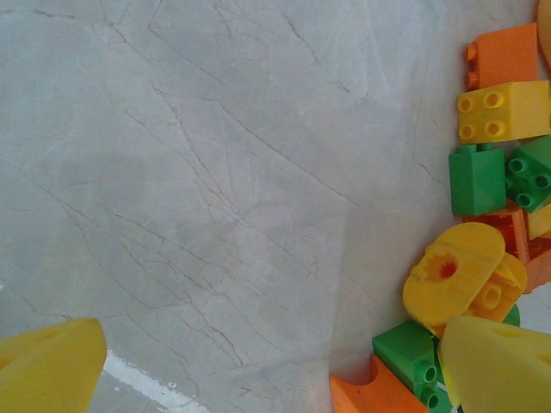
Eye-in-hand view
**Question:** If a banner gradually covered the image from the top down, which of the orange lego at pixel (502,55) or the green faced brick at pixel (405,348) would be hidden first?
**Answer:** The orange lego.

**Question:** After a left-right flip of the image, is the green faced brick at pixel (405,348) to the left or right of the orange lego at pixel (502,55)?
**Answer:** Right.

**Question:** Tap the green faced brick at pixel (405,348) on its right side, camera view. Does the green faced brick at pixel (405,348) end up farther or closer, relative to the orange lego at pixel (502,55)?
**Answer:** Farther.

